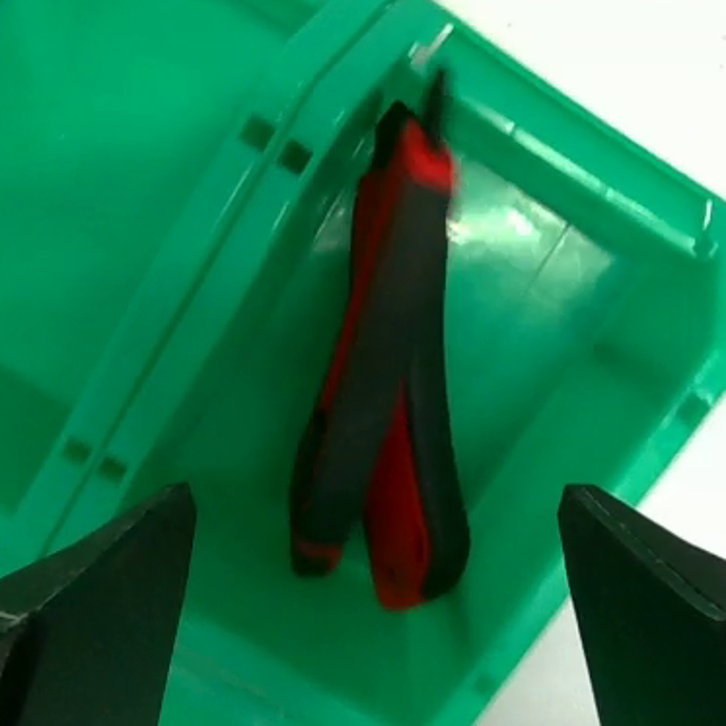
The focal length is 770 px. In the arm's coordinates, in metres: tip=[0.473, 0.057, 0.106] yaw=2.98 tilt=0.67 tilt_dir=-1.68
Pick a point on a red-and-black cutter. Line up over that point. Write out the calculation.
Red-and-black cutter: pixel (378, 464)
Spot straight below the gripper: (385, 422)
Offset right in the image ~ -0.003 m
Offset up in the image ~ -0.016 m
Image right, in the arm's axes = (cos(yaw), sin(yaw)) = (cos(2.98), sin(2.98)) = (-0.987, 0.161)
Image up, in the arm's axes = (-sin(yaw), cos(yaw)) = (-0.161, -0.987)
Move = offset right * image right + offset up * image up = -0.003 * (-0.987, 0.161) + (-0.016) * (-0.161, -0.987) = (0.006, 0.015) m
New position = tip + move = (0.473, 0.057) + (0.006, 0.015) = (0.479, 0.072) m
Distance to move = sqrt(0.006**2 + 0.015**2) = 0.016 m
Lined up already (within 0.02 m)? 0.016 < 0.02, so yes
